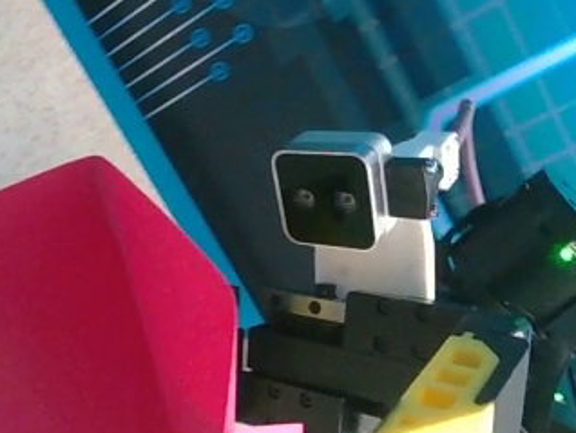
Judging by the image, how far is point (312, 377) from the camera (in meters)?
0.298

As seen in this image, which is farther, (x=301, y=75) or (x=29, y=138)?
(x=301, y=75)

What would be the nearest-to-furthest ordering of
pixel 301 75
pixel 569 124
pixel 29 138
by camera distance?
pixel 29 138 → pixel 569 124 → pixel 301 75

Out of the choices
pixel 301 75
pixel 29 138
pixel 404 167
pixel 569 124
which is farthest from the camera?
pixel 301 75

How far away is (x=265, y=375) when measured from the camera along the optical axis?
306mm

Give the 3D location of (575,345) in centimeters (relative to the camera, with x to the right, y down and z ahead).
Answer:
(13.0, 5.9, 33.0)

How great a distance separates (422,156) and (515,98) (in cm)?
40.6

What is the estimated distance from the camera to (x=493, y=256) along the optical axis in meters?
0.327

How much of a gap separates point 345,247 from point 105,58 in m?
0.513

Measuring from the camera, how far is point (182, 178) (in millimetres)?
747

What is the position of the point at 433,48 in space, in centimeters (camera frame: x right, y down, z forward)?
(12.9, -15.0, 65.3)

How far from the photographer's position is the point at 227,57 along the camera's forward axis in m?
0.698

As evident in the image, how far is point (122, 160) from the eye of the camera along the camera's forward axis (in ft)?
2.111

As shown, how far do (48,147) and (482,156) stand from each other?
0.387 meters

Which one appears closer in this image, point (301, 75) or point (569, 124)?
point (569, 124)

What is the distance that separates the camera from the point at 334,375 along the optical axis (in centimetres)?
29.3

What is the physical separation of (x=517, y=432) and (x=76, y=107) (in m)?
0.493

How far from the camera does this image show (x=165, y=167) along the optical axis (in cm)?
73.0

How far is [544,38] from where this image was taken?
2.067 ft

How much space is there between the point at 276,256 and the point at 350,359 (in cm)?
46.2

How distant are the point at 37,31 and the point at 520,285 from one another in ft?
1.557

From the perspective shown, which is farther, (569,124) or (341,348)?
(569,124)

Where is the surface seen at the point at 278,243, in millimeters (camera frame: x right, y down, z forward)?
(-12, 29, 745)
